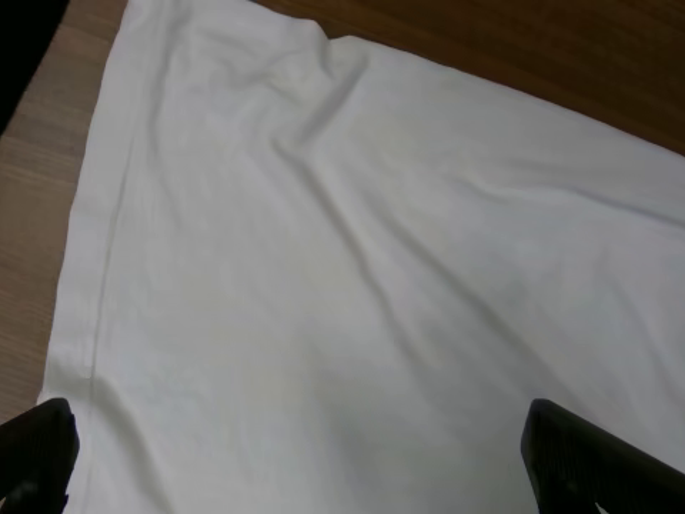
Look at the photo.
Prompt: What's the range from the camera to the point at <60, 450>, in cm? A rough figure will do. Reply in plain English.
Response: Relative to the camera, the point at <60, 450> sits at a depth of 8 centimetres.

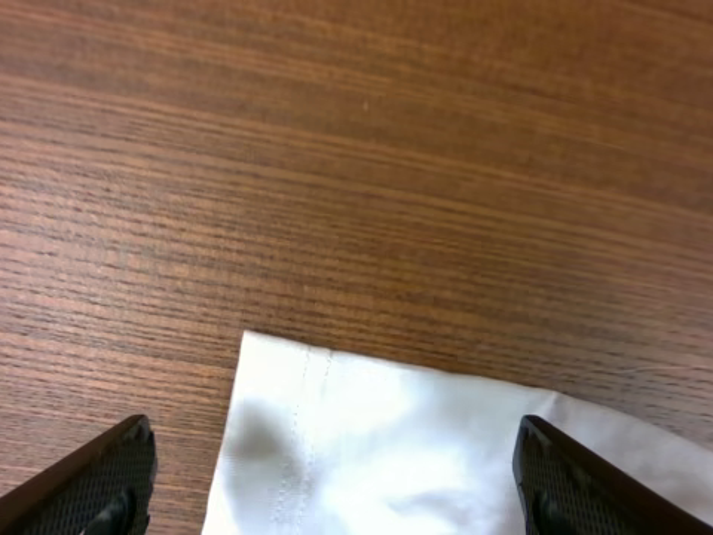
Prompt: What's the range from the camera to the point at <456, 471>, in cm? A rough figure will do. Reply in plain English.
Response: Relative to the camera, the point at <456, 471> sits at a depth of 14 centimetres.

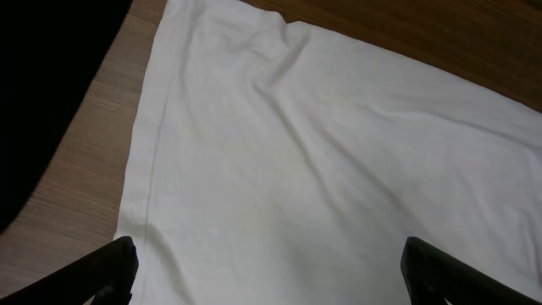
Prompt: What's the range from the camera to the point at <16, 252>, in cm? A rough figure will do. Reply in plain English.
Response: Relative to the camera, the point at <16, 252> sits at a depth of 26 centimetres.

